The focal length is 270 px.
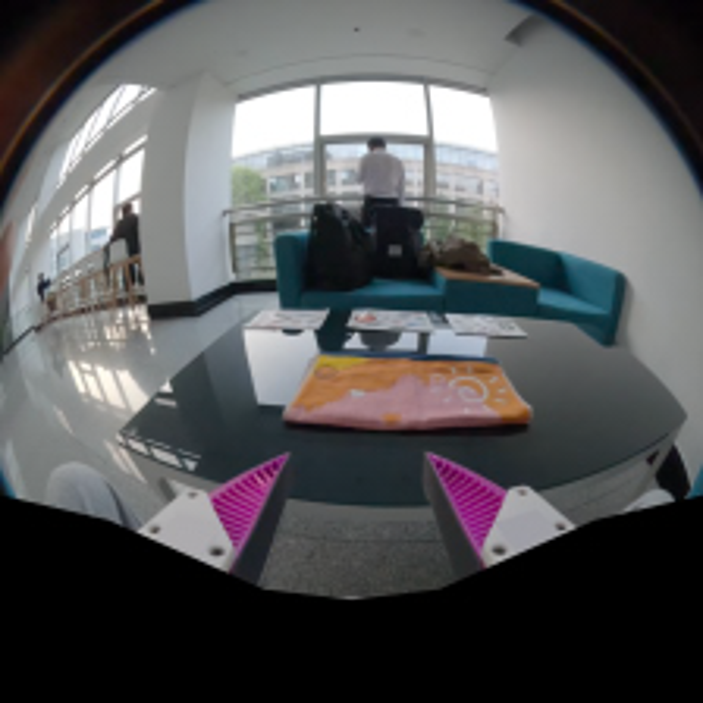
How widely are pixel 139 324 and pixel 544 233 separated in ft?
13.772

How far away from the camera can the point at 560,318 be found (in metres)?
1.010

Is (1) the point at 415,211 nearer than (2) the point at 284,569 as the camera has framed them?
No

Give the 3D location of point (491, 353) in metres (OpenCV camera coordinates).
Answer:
(0.291, 0.005, 0.525)

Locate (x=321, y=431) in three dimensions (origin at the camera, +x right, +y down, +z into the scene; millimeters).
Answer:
(-39, 103, 338)

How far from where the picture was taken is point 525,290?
0.995 metres

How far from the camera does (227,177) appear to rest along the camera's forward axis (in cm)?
261.6

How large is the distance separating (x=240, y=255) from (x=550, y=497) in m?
3.603

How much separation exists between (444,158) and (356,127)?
42.66 inches

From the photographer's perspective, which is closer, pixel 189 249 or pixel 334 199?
pixel 189 249

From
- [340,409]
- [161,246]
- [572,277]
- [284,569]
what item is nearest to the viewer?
[340,409]

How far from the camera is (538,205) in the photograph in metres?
1.692

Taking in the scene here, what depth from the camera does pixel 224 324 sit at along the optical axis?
2277mm

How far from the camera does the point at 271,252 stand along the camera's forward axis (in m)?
3.086

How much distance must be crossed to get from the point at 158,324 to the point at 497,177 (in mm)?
4177

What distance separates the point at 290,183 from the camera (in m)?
2.772

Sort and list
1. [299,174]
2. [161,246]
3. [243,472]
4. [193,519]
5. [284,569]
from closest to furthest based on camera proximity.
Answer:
1. [193,519]
2. [243,472]
3. [284,569]
4. [161,246]
5. [299,174]

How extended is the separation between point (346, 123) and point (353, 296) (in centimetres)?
275.8

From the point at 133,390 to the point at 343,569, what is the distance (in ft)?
5.331

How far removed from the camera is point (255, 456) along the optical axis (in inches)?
11.57

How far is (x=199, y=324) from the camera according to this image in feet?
7.516

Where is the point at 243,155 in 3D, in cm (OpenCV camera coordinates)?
(-138.2, -248.0, 260.4)

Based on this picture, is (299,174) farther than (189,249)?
Yes
